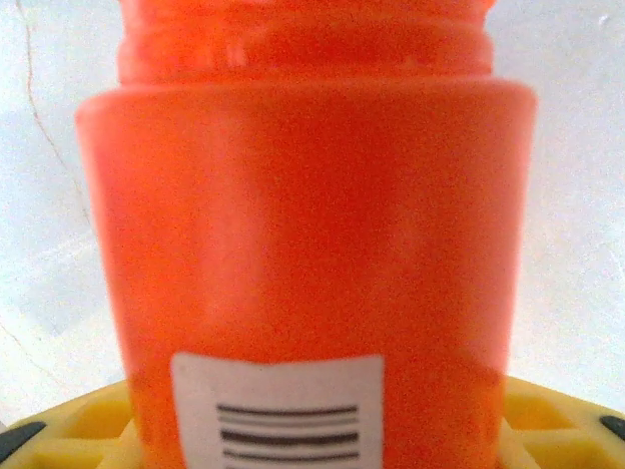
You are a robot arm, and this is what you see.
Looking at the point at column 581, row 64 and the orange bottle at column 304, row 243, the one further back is the point at column 581, row 64.
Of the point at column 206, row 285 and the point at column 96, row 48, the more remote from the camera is the point at column 96, row 48.
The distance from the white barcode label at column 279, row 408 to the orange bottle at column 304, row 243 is 2.1 cm.
